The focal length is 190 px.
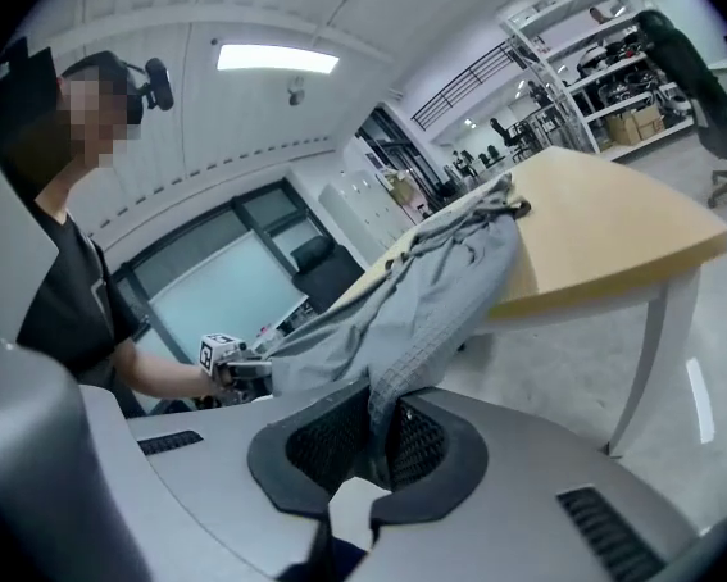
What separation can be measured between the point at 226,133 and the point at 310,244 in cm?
187.5

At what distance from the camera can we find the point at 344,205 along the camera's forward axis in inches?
99.95

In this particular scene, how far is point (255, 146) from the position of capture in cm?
212.2

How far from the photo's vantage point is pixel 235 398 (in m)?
0.33

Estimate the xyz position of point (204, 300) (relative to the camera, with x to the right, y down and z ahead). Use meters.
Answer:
(-1.928, 0.120, 2.004)

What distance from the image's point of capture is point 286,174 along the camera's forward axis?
9.164ft

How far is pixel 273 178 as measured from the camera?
2685 millimetres

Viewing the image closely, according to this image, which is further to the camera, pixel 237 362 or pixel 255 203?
pixel 255 203

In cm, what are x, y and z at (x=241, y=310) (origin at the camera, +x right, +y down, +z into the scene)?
(-153.4, 25.1, 223.3)

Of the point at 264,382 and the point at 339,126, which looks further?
the point at 339,126

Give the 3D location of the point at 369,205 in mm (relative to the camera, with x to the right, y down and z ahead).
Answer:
(87, -1260, 2716)

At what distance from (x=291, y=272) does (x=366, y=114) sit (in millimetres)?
2883

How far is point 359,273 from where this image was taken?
4.778 feet

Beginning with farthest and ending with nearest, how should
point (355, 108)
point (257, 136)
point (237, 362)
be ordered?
1. point (355, 108)
2. point (257, 136)
3. point (237, 362)

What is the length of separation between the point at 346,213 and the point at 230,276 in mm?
1765

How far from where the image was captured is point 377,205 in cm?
281.4

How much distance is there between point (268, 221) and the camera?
272.9 cm

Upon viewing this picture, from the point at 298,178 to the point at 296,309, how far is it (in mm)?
2001

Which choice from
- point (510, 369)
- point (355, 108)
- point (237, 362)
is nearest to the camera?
point (237, 362)

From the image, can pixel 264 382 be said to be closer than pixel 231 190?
Yes

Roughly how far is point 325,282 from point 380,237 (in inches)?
63.41

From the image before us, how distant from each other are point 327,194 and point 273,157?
1.05 meters

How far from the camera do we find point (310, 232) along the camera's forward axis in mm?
3011
